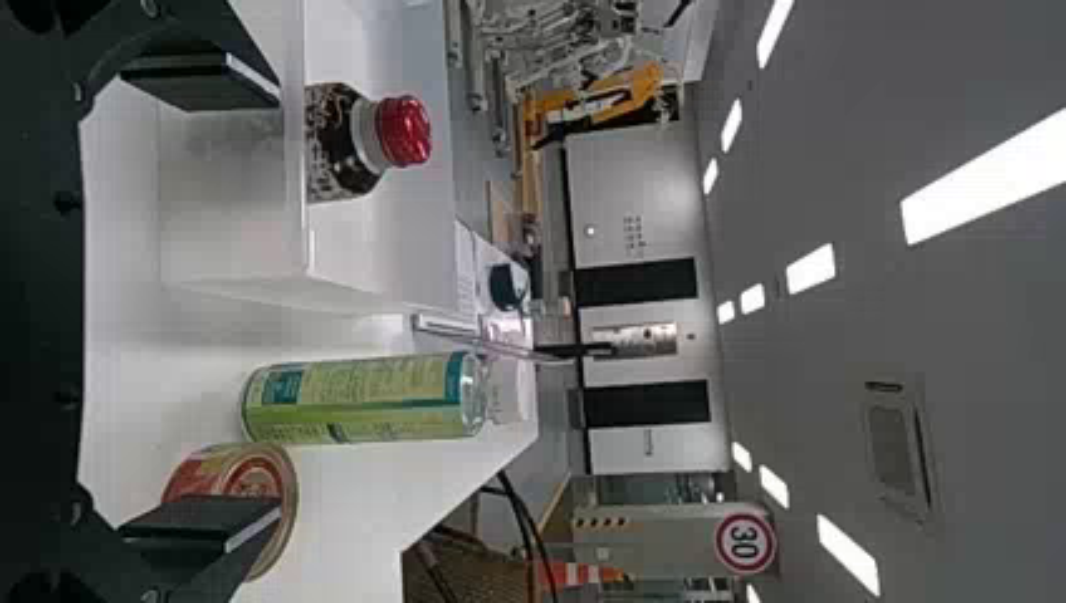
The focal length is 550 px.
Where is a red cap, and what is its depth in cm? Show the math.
Pixel: (406, 134)
Opposite edges: (398, 99), (409, 164)
Size in the image = sqrt((409 - 398)^2 + (164 - 99)^2) = 66 px
Real size ≈ 3.5 cm
Distance from the camera = focal length * real size / size in the image = 550 * 3.5 / 66 = 29.2 cm
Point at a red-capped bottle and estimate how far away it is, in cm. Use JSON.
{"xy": [368, 136], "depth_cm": 30.0}
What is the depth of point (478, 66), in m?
4.12
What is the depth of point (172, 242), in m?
0.29
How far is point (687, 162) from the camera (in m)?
7.78
